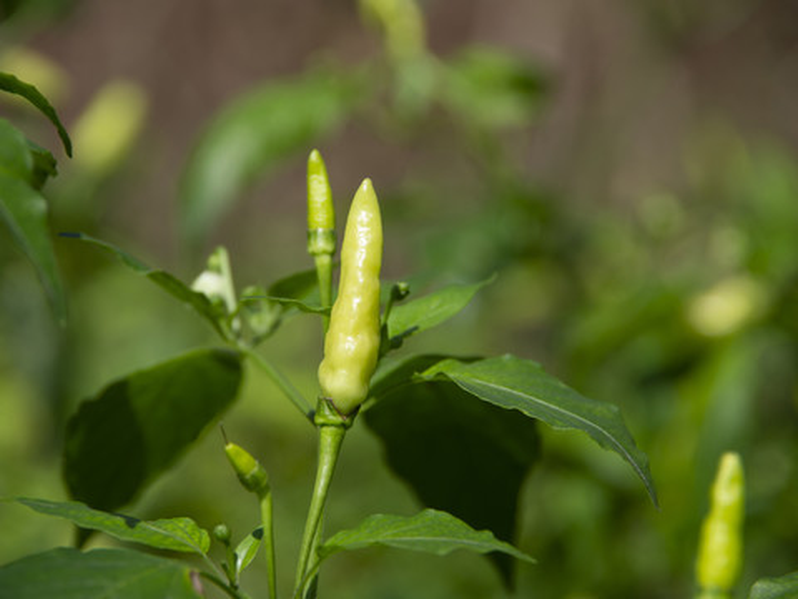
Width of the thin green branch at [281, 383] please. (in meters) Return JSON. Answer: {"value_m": 0.002}
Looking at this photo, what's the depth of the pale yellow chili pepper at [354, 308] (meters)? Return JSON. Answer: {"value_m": 0.244}
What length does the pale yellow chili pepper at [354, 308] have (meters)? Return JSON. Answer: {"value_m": 0.040}
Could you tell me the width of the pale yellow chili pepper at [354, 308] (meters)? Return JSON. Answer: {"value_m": 0.008}
